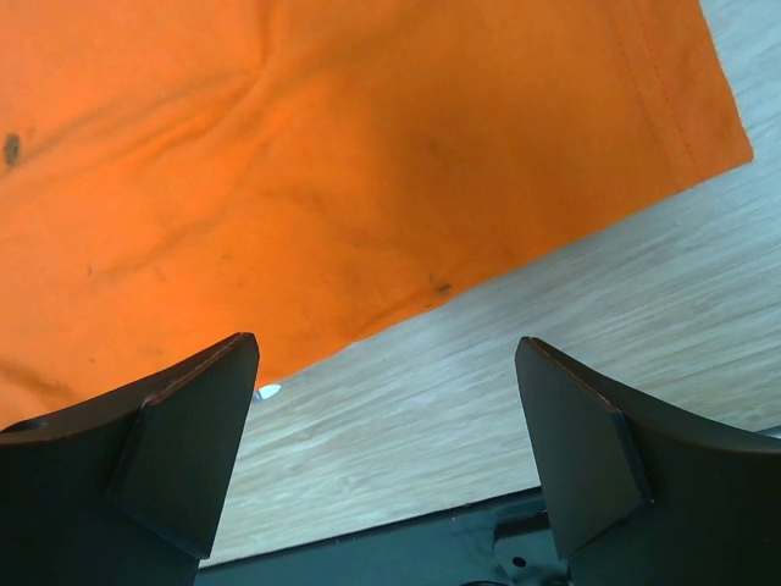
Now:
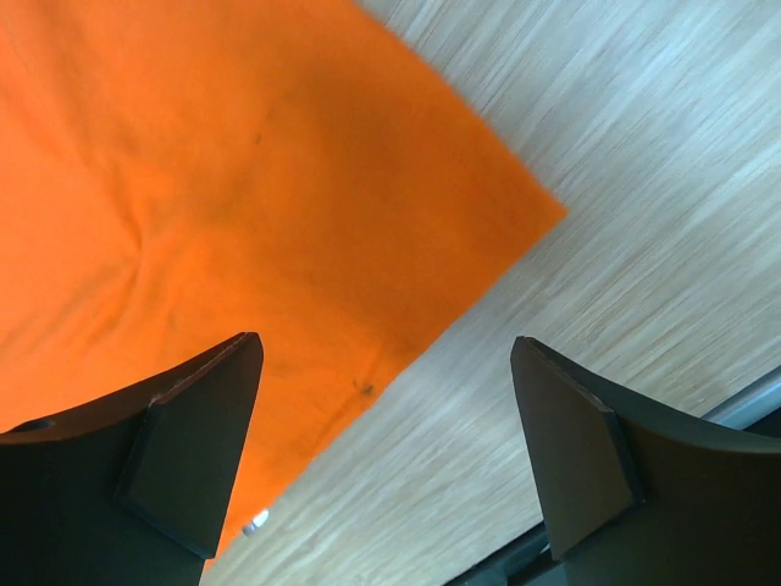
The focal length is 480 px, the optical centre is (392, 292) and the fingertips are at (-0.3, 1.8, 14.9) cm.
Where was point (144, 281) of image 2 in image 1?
[255, 97]
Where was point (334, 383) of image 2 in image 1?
[409, 271]
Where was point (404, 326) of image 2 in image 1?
[510, 233]
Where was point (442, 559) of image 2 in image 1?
[439, 488]
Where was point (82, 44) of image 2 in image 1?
out of view
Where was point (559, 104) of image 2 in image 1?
out of view
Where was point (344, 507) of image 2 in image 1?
[361, 406]
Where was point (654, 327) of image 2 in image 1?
[774, 318]
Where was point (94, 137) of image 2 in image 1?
out of view
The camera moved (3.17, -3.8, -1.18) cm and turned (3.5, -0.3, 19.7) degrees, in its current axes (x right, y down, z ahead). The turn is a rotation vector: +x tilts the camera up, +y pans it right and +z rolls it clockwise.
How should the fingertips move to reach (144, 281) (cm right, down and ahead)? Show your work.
Match in image 1: (255, 97)
Lens distortion: small
With the camera's turn undone = (255, 97) rotated by (-3.5, 0.3, -19.7) degrees = (209, 186)
Disparity in y = 186 - 281 = -95 px
Pixels from centre = 186 - 292 = -106 px
Depth = (focal length · move down - pixels from centre · move ahead) / disparity = (480 · (-3.8) - (-106) · (-1.18)) / (-95) = (-1824 - 125.08) / (-95) = -1949.08 / (-95) = 20.5 cm
Right of the camera = (x - centre x) · depth / focal length = (144 - 392) · 20.5 / 480 = -10.6 cm
Down from the camera = (y - centre y) · depth / focal length = (281 - 292) · 20.5 / 480 = -0.5 cm
Offset = (right, down, depth) - fingertips = (-10.6, -0.5, 20.5) - (-0.3, 1.8, 14.9) = (-10.3, -2.3, 5.6) cm
Between the fingers? no
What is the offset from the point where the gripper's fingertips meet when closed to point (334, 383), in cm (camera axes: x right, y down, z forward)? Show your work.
Match in image 1: (409, 271)
Lens distortion: small
With the camera's turn undone = (409, 271) rotated by (-3.5, 0.3, -19.7) degrees = (408, 295)
Disparity in y = 295 - 383 = -88 px
Pixels from centre = 295 - 292 = 3 px
Depth = (focal length · move down - pixels from centre · move ahead) / disparity = (480 · (-3.8) - 3 · (-1.18)) / (-88) = (-1824 - (-3.54)) / (-88) = -1820.46 / (-88) = 20.7 cm
Right of the camera = (x - centre x) · depth / focal length = (334 - 392) · 20.7 / 480 = -2.5 cm
Down from the camera = (y - centre y) · depth / focal length = (383 - 292) · 20.7 / 480 = 3.9 cm
Offset = (right, down, depth) - fingertips = (-2.5, 3.9, 20.7) - (-0.3, 1.8, 14.9) = (-2.2, 2.1, 5.8) cm
Between the fingers? no
